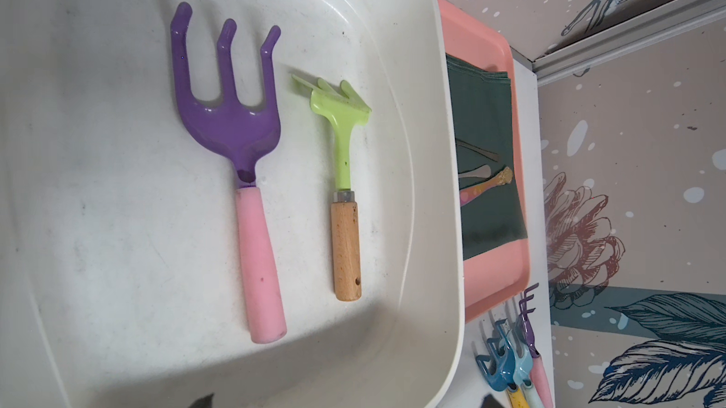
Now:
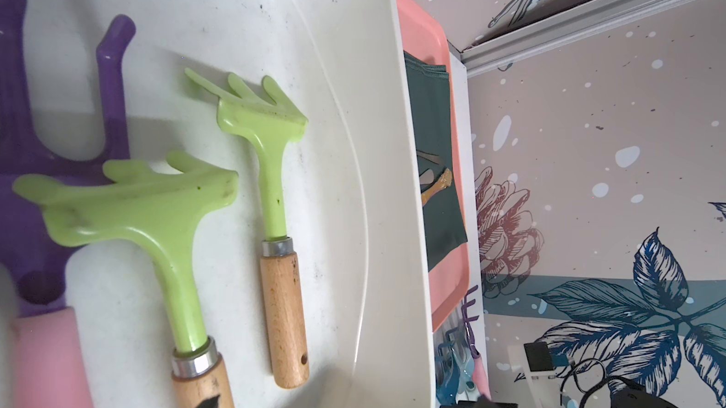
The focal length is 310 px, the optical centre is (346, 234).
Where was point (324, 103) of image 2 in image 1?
[385, 99]
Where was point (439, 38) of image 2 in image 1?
[503, 48]
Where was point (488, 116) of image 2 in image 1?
[561, 122]
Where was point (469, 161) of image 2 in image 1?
[535, 164]
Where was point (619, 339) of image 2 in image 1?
[721, 365]
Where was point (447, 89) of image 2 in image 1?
[508, 93]
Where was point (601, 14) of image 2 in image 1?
[691, 10]
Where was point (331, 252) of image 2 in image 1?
[385, 214]
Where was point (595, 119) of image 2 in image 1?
[686, 119]
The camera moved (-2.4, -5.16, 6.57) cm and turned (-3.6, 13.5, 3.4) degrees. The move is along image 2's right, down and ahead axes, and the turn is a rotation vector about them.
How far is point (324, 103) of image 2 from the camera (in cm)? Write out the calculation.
Match in image 1: (385, 99)
Lens distortion: small, but non-square pixels can throw off triangulation
Depth ≈ 22.5 cm
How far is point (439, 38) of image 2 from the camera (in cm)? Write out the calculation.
Match in image 1: (503, 48)
Lens distortion: small, but non-square pixels can throw off triangulation
Depth ≈ 45.6 cm
